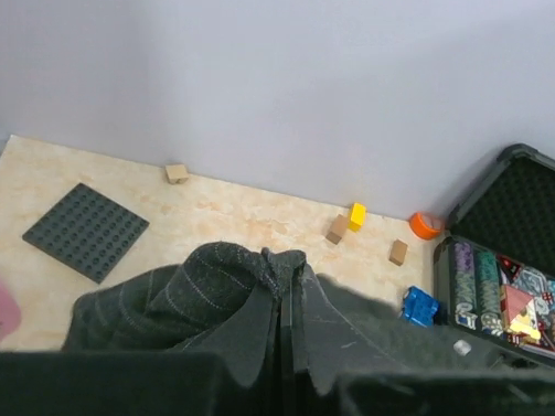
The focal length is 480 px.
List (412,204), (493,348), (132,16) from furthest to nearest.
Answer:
(412,204), (493,348), (132,16)

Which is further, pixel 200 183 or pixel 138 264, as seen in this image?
pixel 200 183

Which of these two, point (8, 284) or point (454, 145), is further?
point (454, 145)

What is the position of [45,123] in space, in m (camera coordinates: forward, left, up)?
(0.768, 0.370, 0.136)

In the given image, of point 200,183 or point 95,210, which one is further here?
point 200,183

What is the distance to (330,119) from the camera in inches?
30.76

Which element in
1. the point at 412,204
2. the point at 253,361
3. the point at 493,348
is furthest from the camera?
the point at 412,204

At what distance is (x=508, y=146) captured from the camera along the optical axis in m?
0.833

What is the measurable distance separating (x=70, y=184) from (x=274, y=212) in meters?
0.346

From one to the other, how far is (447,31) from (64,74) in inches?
21.74

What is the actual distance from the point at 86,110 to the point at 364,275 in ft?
1.781

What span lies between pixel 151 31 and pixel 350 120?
1.098ft

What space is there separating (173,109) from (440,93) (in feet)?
1.387

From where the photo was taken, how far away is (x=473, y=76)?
0.724 meters

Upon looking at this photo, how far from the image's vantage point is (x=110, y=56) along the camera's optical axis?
2.227 ft

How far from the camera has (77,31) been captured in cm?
64.7

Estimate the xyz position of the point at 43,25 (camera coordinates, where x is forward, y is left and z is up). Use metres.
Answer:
(0.639, 0.312, 0.243)

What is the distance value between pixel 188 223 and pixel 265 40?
1.046 feet

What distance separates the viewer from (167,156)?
83.4cm

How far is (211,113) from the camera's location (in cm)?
76.5

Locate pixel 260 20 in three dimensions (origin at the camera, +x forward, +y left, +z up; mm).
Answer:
(644, 22, 253)

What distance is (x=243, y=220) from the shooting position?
0.841 meters

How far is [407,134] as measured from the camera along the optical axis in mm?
813
